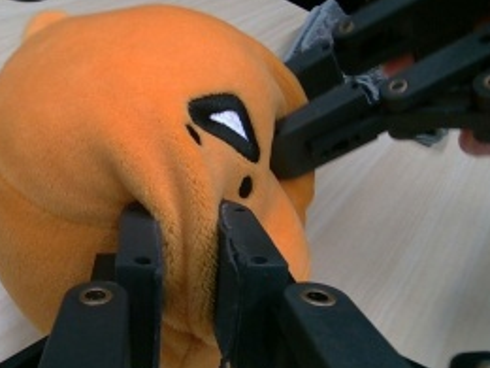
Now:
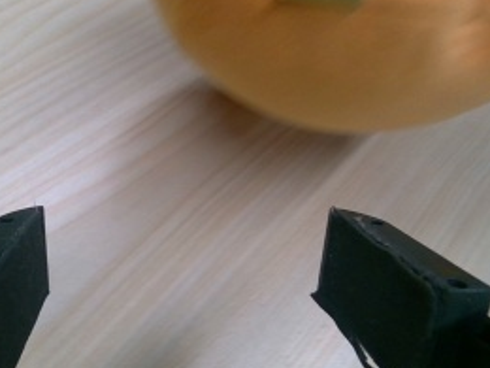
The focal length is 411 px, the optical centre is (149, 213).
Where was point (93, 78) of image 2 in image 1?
out of view
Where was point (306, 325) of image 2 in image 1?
out of view
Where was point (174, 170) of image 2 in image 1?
hidden
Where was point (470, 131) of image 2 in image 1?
[374, 258]
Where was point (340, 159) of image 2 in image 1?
hidden
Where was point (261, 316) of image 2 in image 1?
out of view
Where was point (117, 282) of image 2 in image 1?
out of view
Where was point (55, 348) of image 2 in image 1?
out of view
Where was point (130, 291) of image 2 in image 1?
out of view
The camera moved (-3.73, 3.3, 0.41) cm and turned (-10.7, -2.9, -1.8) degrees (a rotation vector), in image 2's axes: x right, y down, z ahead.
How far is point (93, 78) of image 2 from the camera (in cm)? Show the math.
Match in image 1: out of view, so can't triangulate
Depth ≈ 20.3 cm
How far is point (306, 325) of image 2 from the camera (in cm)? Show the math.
Match in image 1: out of view, so can't triangulate
Depth ≈ 15.8 cm
